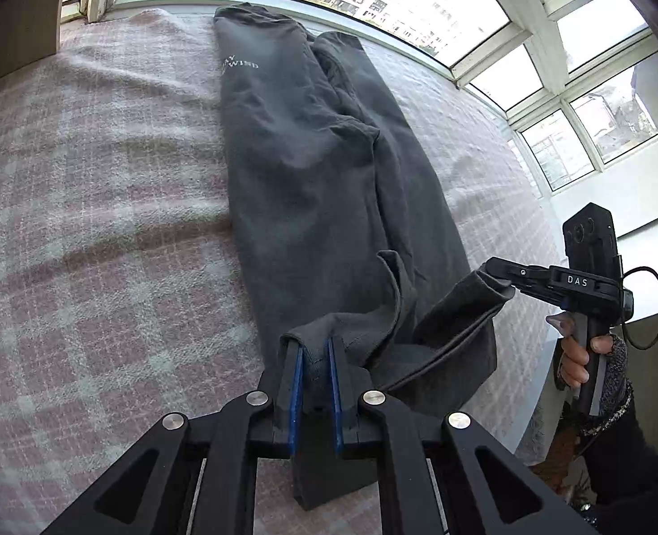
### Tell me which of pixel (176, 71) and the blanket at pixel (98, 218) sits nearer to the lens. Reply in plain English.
Pixel (176, 71) and the blanket at pixel (98, 218) differ in depth, and the closer of them is the blanket at pixel (98, 218).

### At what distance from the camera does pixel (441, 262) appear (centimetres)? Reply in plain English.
The distance from the camera to pixel (441, 262) is 22.5 cm.

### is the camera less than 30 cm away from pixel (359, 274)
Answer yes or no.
yes

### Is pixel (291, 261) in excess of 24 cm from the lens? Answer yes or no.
no

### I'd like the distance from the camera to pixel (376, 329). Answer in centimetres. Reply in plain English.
The depth of pixel (376, 329) is 15.0 cm.

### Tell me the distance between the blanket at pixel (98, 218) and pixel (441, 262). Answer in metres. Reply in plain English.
The real-world distance between the blanket at pixel (98, 218) and pixel (441, 262) is approximately 0.247 m.

